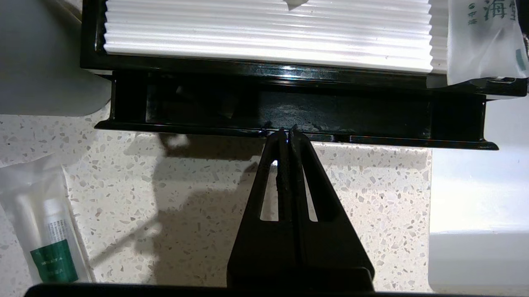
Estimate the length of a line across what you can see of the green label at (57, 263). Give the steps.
Real span ≈ 2.4 cm
Endpoints: (38, 270), (72, 259)
Apparent span = √((72 - 38)² + (270 - 259)²) = 36 px
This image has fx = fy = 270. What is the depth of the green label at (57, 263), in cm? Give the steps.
Depth = focal length · real span / apparent span = 270 · 2.4 / 36 = 18.0 cm
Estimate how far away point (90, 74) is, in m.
0.149
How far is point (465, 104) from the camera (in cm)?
15.7
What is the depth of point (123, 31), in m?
0.124
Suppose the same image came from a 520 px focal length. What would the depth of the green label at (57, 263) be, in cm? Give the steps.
Depth = focal length · real span / apparent span = 520 · 2.4 / 36 = 34.7 cm
